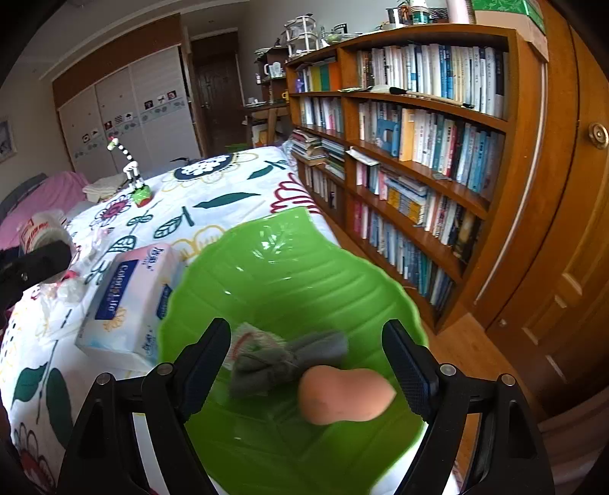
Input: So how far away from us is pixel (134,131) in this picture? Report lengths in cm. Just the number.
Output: 243.5
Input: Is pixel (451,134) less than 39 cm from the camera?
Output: No.
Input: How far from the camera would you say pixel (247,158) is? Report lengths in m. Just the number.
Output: 0.499
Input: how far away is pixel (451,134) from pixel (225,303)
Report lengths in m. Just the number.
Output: 0.782
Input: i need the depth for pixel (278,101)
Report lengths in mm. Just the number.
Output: 1859
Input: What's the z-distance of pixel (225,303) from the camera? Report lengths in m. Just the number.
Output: 0.196
